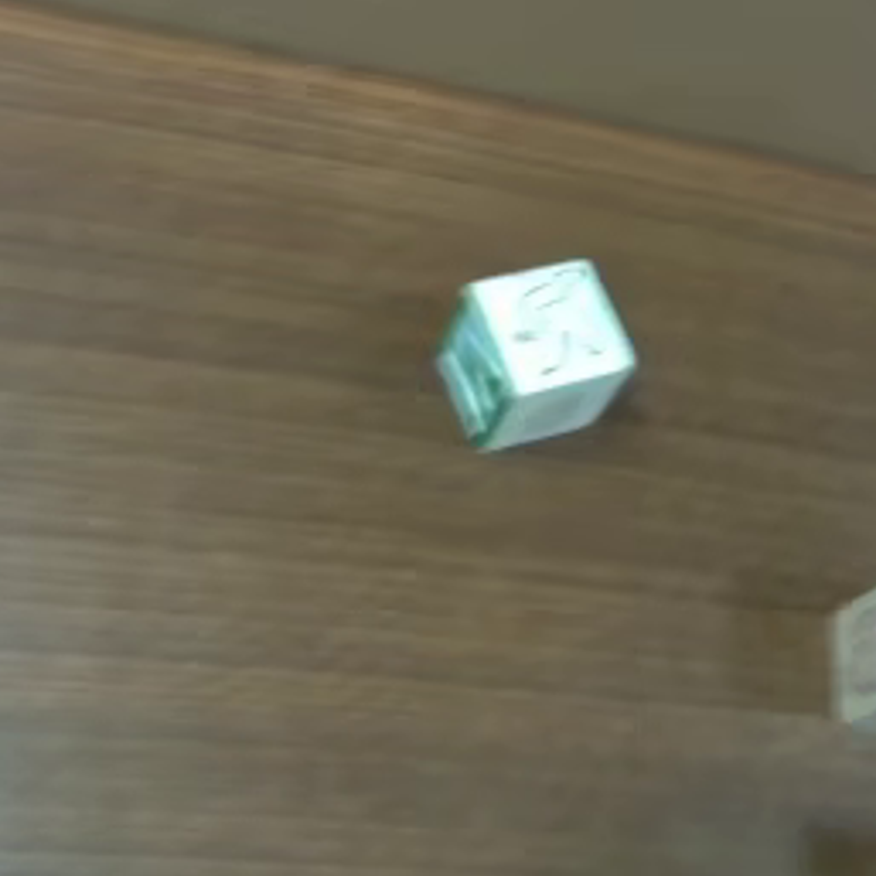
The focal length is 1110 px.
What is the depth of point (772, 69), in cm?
29.4
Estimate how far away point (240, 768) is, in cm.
22.9
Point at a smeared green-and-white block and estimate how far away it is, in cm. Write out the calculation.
Position in the image: (540, 352)
Edges: (444, 376), (623, 331)
Span in pixels = √((623 - 444)² + (376 - 331)²) = 185 px
Actual span ≈ 4.3 cm
Distance = focal length × actual span / span in pixels = 1110 × 4.3 / 185 = 25.8 cm
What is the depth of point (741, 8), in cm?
27.8
